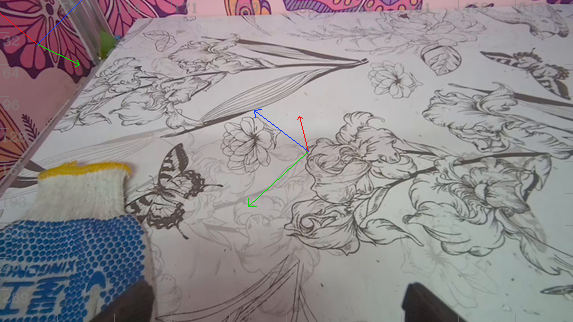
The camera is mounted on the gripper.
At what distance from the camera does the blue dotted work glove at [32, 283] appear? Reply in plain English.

Depth: 6.3 inches.

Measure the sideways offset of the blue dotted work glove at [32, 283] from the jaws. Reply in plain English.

Just about 6.1 inches to the left.

